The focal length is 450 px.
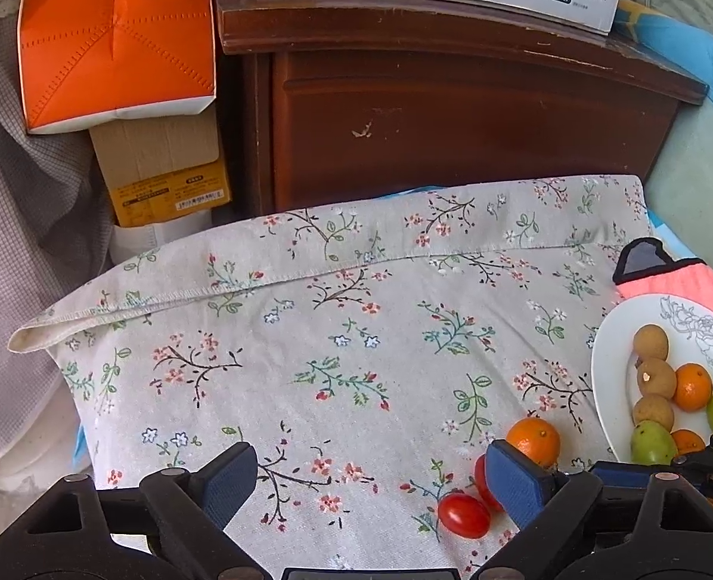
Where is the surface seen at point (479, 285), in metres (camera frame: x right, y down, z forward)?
(0.090, -0.004, 0.318)

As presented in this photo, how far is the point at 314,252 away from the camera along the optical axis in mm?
310

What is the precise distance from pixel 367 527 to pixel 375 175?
10.03 inches

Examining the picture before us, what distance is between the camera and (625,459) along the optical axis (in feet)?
0.672

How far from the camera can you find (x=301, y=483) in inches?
8.08

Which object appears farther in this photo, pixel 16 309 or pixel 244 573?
pixel 16 309

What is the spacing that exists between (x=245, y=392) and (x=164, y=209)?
0.966 feet

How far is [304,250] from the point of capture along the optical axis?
1.011ft

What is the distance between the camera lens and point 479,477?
0.675 feet

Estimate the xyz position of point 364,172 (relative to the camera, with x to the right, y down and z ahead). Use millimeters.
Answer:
(6, -92, 340)

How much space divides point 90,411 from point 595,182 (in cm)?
48.8

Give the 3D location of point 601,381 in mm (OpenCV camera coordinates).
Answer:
(153, 54, 244)

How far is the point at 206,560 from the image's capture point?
2.35 inches

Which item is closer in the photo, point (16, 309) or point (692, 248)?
point (16, 309)

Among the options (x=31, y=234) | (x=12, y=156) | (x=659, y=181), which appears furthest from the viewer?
(x=659, y=181)

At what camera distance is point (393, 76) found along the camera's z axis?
286 mm

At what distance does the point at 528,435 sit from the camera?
206 millimetres

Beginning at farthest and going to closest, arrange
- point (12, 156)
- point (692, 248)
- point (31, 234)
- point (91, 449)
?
point (692, 248) → point (31, 234) → point (12, 156) → point (91, 449)

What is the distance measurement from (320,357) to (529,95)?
268 millimetres

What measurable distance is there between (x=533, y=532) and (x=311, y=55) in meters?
0.282

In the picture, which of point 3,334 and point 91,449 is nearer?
point 91,449

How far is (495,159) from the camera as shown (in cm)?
36.6

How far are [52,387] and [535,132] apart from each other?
0.556 meters
